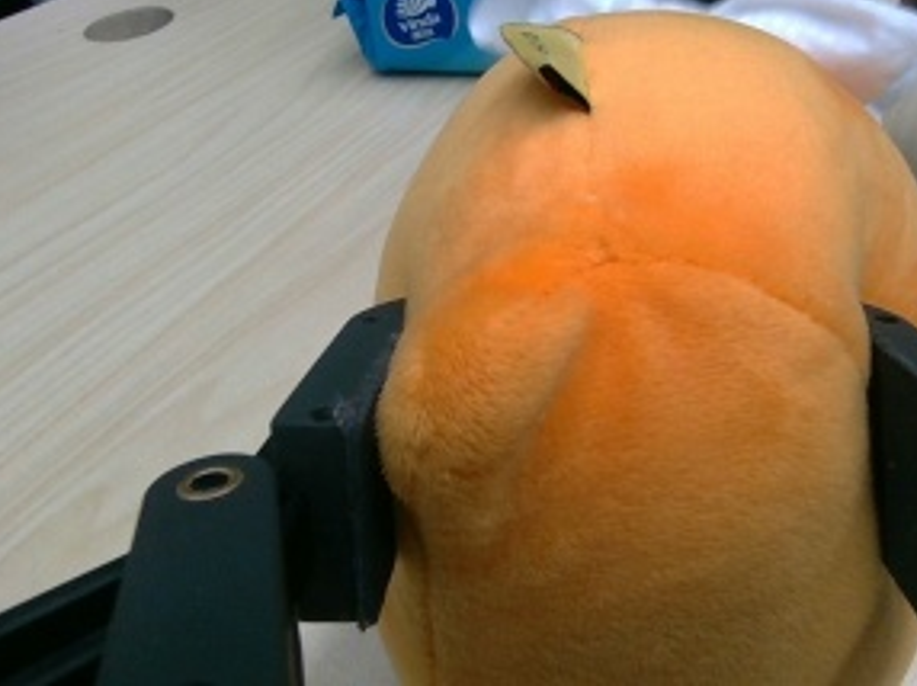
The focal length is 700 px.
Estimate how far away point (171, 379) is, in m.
0.21
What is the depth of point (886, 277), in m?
0.09
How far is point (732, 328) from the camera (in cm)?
6.6
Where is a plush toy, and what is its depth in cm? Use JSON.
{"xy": [649, 363], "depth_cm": 6.5}
